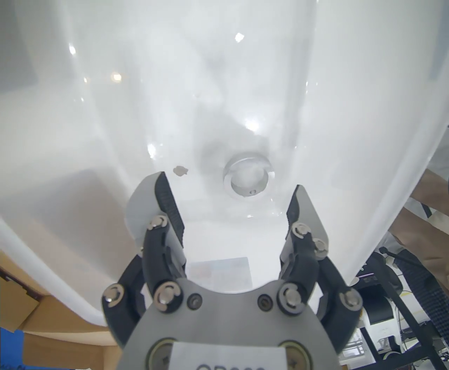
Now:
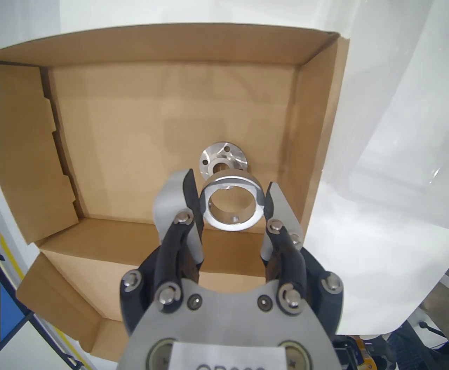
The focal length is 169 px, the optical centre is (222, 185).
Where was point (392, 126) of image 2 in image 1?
[211, 179]
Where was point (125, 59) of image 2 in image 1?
out of view
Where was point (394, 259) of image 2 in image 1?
hidden
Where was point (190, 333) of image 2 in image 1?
on the gripper
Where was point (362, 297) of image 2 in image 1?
hidden
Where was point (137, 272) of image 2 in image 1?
on the gripper
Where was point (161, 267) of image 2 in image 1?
on the gripper
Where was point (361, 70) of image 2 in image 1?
[141, 151]
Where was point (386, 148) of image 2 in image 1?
[218, 198]
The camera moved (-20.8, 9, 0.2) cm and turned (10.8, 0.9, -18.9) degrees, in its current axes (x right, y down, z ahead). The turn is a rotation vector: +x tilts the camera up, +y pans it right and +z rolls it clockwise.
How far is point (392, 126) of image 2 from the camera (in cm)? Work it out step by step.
Match in image 1: (211, 179)
Lens distortion: too large to triangulate
Depth by eye ≈ 17.4 cm
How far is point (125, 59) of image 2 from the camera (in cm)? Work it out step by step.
Match in image 1: out of view, so can't triangulate
Depth by eye ≈ 16.6 cm
